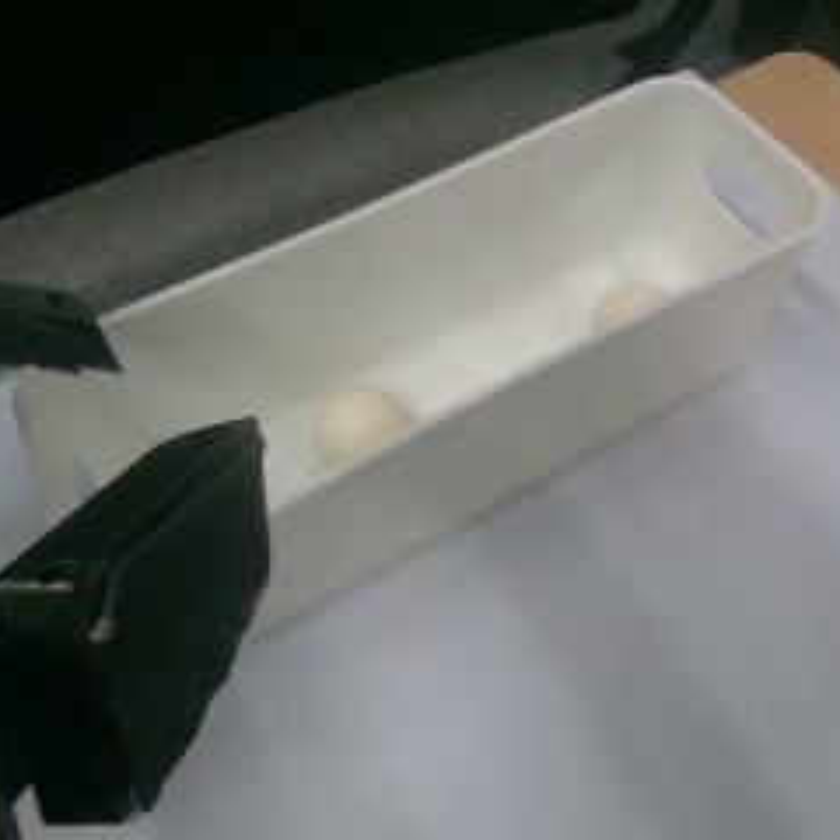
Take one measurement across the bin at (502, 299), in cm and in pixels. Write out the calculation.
True span ≈ 12.2 cm
Edge pixels: (358, 211), (515, 492)
Span in pixels = sqrt((515 - 358)^2 + (492 - 211)^2) = 322 px
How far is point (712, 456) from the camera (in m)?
0.326
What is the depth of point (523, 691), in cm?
28.1
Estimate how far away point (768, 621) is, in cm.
29.0
